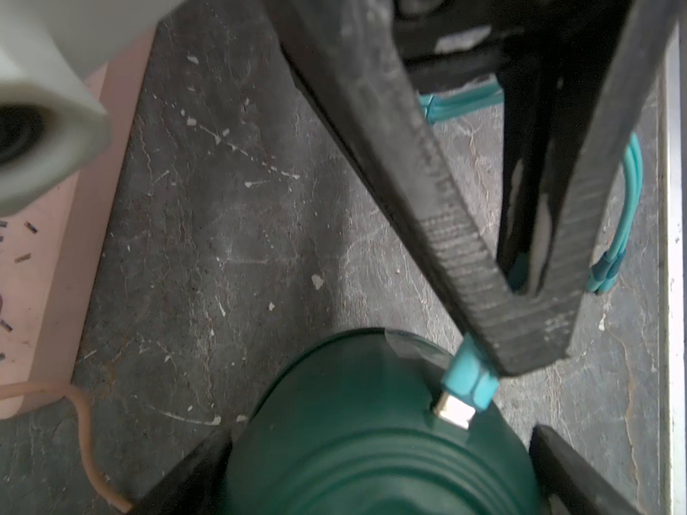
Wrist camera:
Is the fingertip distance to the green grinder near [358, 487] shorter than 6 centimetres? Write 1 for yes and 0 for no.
1
